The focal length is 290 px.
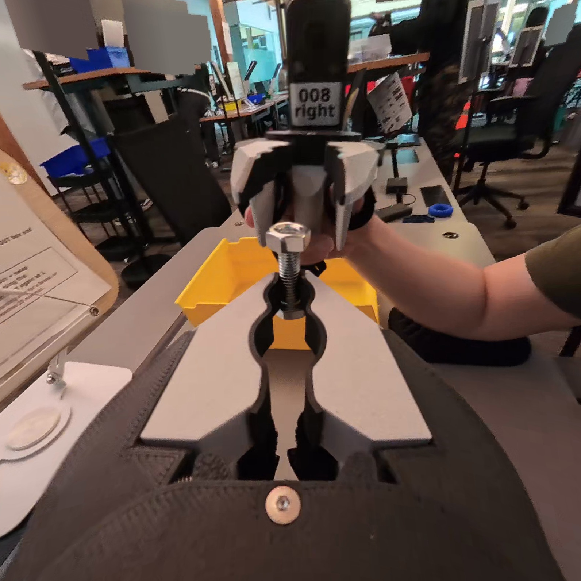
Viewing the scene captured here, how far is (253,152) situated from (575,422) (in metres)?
0.435

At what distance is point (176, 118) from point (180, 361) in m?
1.363

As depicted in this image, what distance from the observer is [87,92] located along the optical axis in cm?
207.8

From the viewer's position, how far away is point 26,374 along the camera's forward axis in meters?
0.296

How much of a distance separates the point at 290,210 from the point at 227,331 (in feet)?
0.535

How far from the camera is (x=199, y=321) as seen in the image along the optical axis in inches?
17.73

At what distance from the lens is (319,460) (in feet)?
1.043

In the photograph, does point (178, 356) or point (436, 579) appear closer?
point (436, 579)

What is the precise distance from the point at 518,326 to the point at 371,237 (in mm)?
218

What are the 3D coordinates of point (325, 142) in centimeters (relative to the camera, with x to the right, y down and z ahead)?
(2.4, -10.3, 20.9)

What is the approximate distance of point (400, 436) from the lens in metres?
0.063

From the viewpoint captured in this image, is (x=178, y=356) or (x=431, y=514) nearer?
(x=431, y=514)

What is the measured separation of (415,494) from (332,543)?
0.017 meters

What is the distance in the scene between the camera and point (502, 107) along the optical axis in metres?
1.818

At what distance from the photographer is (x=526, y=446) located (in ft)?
1.007

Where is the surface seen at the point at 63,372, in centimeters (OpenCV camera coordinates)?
(-34.0, 12.4, 43.9)

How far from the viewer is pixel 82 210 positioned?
2295mm

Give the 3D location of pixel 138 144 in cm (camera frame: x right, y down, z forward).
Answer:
(-47.7, -45.7, 94.4)

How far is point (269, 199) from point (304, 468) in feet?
0.929

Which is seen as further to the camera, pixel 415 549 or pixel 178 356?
pixel 178 356

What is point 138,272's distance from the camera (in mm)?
2121
